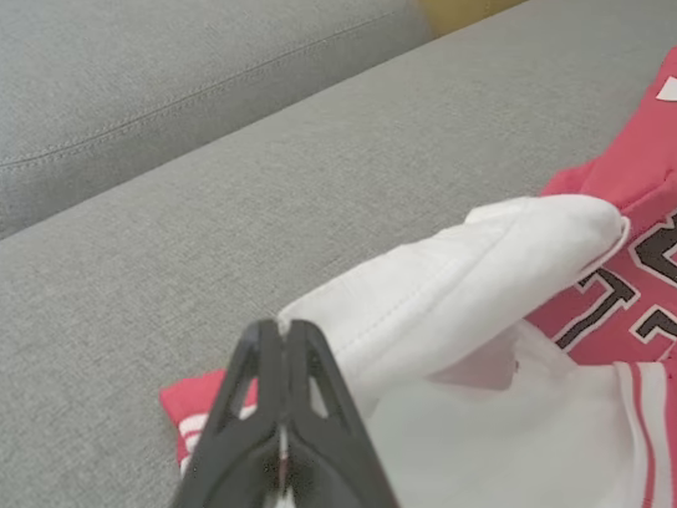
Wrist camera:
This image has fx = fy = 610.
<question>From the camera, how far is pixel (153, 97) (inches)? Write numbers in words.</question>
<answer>nineteen inches</answer>
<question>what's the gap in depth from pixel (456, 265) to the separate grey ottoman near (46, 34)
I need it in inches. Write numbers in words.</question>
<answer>fifteen inches</answer>
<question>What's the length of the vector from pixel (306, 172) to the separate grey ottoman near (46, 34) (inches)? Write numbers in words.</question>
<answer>thirteen inches</answer>
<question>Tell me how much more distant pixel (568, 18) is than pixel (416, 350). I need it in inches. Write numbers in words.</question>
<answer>sixteen inches</answer>
